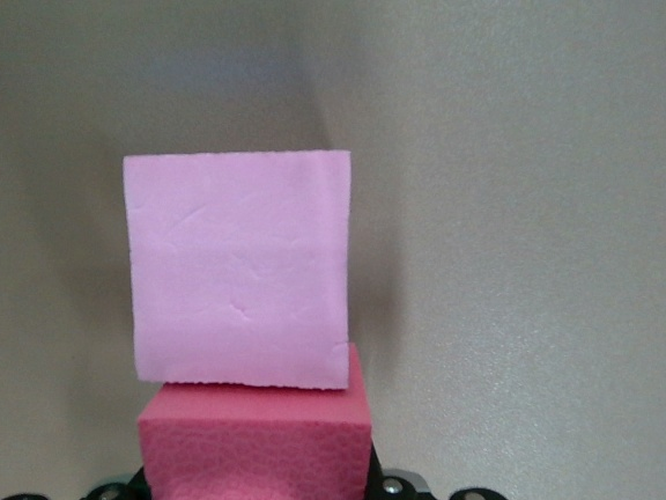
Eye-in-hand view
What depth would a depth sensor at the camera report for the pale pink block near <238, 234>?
about 12.0 centimeters
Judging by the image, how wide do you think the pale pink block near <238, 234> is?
about 5.9 centimeters
